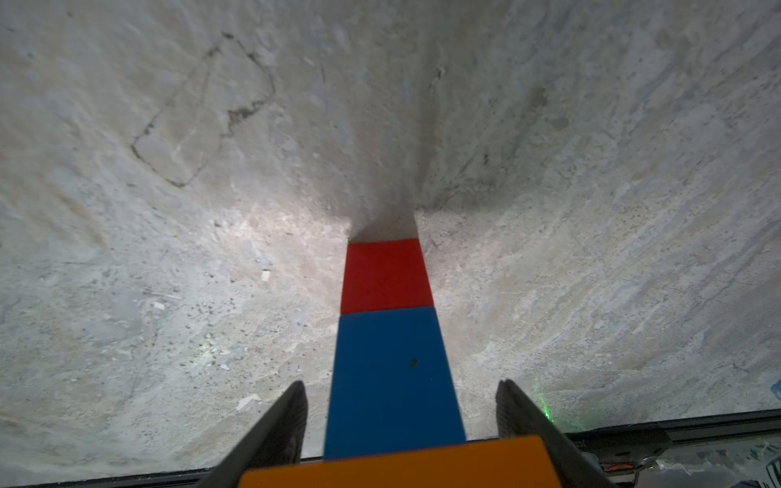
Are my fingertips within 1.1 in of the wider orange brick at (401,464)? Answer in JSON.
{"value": false}

